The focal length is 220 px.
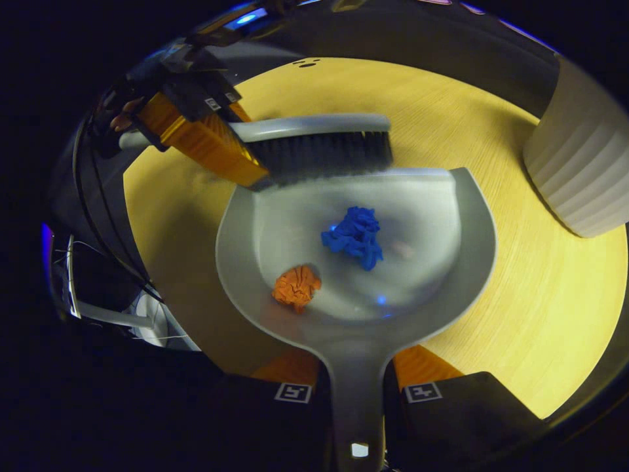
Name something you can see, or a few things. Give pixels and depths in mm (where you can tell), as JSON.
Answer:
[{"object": "dustpan", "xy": [459, 262], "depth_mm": 125}, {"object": "broom", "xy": [322, 147], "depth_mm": 147}, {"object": "yellow wooden table", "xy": [557, 314]}, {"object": "white ribbed garbage bin", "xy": [590, 170]}, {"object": "orange crumpled scrap", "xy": [297, 287], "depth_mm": 148}, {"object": "blue crumpled scrap", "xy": [354, 237], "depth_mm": 154}]

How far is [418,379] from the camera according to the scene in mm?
67

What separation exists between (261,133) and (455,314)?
0.598ft

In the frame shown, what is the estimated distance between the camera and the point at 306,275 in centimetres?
15.2

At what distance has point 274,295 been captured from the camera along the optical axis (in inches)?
5.98

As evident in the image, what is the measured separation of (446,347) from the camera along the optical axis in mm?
115

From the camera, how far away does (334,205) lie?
0.561 feet

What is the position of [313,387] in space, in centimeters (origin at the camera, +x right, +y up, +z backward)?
(-0.5, -7.7, -7.2)

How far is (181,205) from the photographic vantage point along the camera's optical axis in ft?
0.802

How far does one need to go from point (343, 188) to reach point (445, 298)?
126mm

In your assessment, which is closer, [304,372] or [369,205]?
[304,372]

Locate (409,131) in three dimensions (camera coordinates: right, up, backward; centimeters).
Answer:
(10.8, 14.7, -20.7)

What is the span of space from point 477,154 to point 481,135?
0.057 meters

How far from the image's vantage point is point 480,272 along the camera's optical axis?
0.098m

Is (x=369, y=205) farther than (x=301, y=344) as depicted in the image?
Yes

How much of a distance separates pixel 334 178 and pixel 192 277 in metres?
0.183

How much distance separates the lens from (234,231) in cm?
16.4

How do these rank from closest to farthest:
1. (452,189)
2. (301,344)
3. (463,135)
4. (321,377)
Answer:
(321,377), (301,344), (452,189), (463,135)
